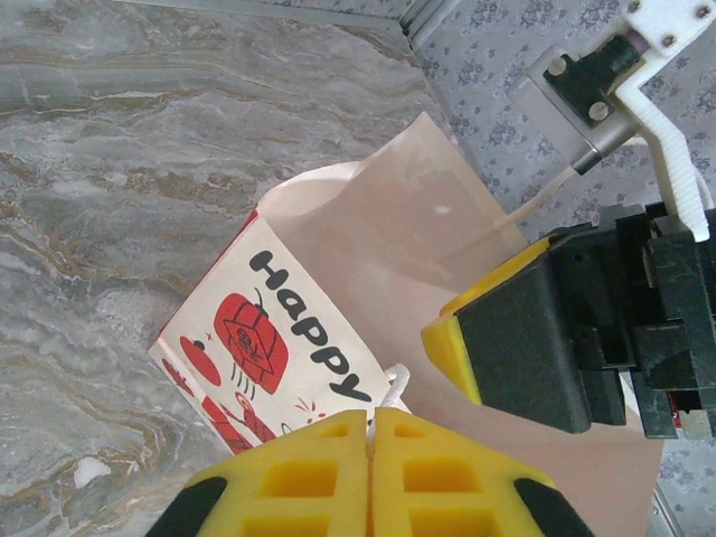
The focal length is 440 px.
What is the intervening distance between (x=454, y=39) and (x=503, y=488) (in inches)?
31.26

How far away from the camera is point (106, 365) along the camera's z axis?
0.331m

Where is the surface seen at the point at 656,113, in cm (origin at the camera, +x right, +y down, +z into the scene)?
(8.6, -4.6, 12.8)

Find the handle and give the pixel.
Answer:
(394, 383)

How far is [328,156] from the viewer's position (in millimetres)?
528

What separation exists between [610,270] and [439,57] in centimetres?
72.7

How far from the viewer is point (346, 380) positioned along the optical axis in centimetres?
15.6

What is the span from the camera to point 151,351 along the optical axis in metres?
0.338

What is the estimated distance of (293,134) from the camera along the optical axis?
1.668 feet

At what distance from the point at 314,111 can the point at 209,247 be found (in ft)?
0.768

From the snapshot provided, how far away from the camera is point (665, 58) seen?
0.412 ft

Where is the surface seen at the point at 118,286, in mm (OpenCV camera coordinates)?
(-199, 14, 353)

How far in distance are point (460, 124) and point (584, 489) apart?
0.651 m

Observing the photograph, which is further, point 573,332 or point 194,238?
point 194,238

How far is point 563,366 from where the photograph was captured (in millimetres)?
140

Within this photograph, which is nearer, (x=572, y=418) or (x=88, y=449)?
(x=572, y=418)

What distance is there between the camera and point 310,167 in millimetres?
507

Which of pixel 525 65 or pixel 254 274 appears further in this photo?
pixel 525 65
